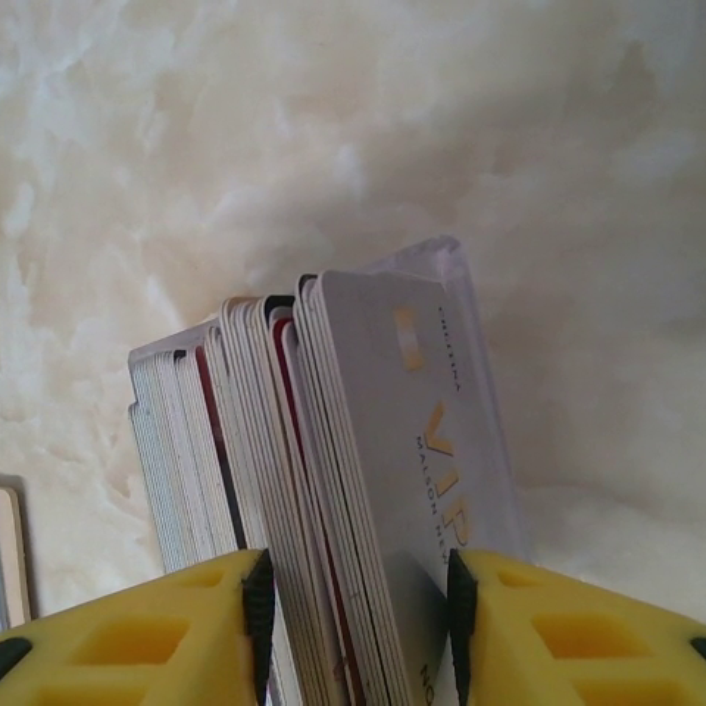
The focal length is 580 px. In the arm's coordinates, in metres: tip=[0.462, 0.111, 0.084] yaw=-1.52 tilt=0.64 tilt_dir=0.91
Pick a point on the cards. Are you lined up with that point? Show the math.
Cards: pixel (372, 427)
Spot straight below the gripper: (372, 569)
Gap right in the image ≈ -0.003 m
Gap up in the image ≈ 0.023 m
Image right, in the arm's axes = (cos(yaw), sin(yaw)) = (cos(-1.52), sin(-1.52)) = (0.051, -0.999)
Image up, in the arm's axes = (-sin(yaw), cos(yaw)) = (0.999, 0.051)
Move = gap right × image right + gap up × image up = -0.003 × (0.051, -0.999) + 0.023 × (0.999, 0.051) = (0.023, 0.004) m
New position = tip + move = (0.462, 0.111) + (0.023, 0.004) = (0.485, 0.115) m
Length of the move = √(0.023² + 0.004²) = 0.023 m
Lined up (within 0.02 m)? 0.023 ≥ 0.02, so no
